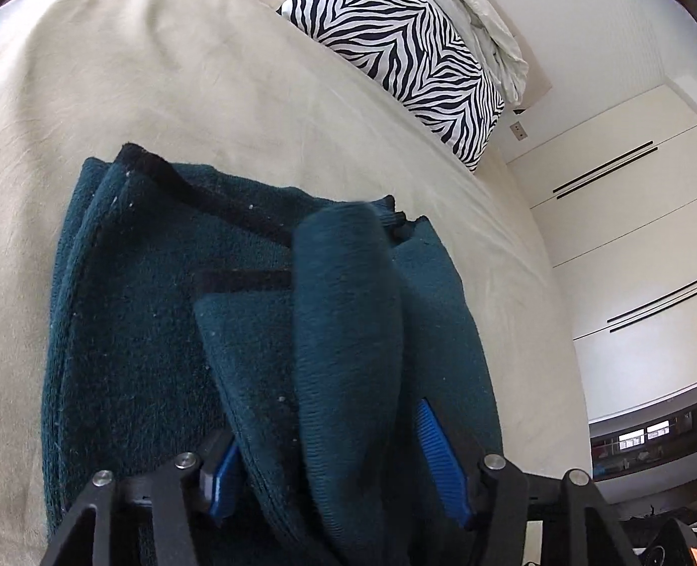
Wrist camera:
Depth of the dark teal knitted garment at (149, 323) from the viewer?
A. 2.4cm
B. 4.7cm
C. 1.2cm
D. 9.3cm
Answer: D
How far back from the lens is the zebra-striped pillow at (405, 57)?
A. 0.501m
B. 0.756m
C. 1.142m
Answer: A
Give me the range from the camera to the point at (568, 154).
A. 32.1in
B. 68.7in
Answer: B
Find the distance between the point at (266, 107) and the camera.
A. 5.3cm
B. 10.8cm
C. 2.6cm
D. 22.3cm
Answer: D
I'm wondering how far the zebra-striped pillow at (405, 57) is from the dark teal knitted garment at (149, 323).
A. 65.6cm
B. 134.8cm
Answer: A
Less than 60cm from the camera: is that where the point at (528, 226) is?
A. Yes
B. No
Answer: B
